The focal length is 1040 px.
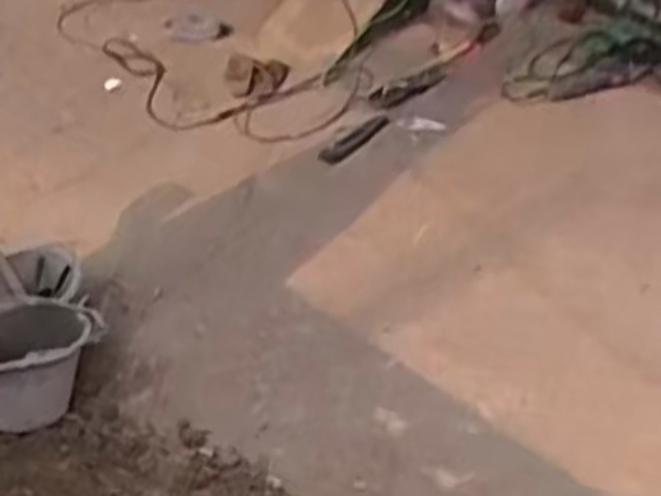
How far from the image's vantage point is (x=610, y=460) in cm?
176.2

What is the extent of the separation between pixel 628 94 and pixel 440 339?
65.7 cm

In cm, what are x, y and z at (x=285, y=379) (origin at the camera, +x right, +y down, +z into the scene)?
(-8.7, 25.4, 197.0)

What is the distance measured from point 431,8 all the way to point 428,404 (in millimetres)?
956

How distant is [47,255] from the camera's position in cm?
210.8

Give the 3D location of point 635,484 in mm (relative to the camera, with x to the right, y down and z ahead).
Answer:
(511, 397, 1728)

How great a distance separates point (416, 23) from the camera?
94.47 inches

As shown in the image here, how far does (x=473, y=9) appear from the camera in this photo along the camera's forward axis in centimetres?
235.6

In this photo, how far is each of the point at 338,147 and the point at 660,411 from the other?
923 mm

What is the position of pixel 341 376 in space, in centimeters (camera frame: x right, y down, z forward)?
(2.1, 24.5, 194.7)

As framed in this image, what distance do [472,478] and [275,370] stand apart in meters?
0.43

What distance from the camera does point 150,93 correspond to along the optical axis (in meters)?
2.48

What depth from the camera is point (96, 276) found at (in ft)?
7.00

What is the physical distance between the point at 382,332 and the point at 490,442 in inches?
12.25

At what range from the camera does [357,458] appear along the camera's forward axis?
1.87 meters

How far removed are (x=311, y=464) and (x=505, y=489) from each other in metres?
0.35

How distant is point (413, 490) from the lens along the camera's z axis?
1.82 metres

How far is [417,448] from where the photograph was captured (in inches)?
73.15
